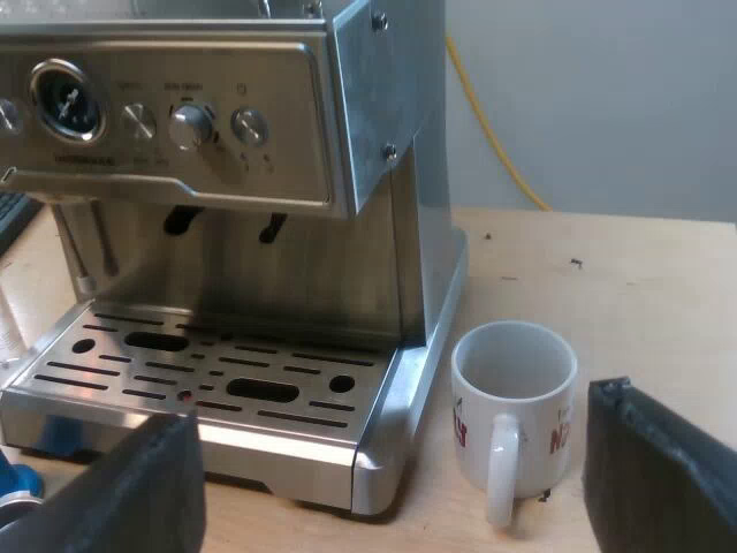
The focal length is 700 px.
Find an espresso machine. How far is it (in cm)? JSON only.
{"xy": [234, 158], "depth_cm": 36.5}
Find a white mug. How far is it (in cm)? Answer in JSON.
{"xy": [515, 369], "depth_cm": 51.1}
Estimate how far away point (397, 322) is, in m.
0.545
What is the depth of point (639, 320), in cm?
63.8
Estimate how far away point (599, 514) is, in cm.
10.7
